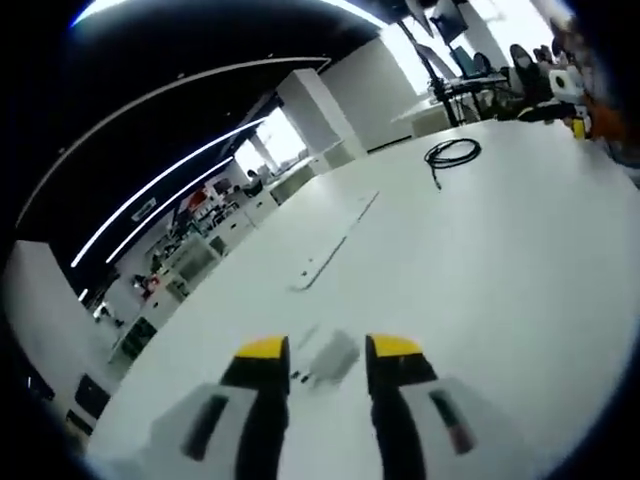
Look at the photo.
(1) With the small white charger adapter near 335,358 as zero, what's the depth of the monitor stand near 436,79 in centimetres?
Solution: 41.4 cm
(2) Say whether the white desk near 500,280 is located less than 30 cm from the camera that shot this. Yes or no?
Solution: yes
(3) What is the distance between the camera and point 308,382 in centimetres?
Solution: 17.5 cm
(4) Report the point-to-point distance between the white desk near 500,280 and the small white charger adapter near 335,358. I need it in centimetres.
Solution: 17.9 cm
